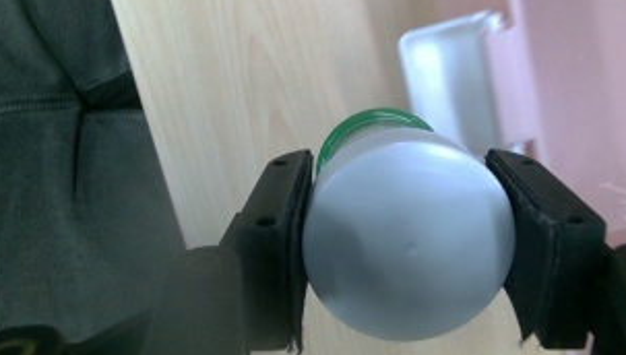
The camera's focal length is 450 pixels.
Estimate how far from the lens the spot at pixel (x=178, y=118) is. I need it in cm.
Approximately 26.2 cm.

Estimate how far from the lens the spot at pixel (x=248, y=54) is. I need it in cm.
Approximately 25.0 cm.

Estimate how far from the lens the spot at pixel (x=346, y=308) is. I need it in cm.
Approximately 8.4 cm.

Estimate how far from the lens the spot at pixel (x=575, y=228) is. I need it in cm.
Approximately 6.7 cm.

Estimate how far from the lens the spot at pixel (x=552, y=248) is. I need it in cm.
Approximately 6.9 cm.

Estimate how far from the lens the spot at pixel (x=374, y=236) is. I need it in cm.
Approximately 8.0 cm.

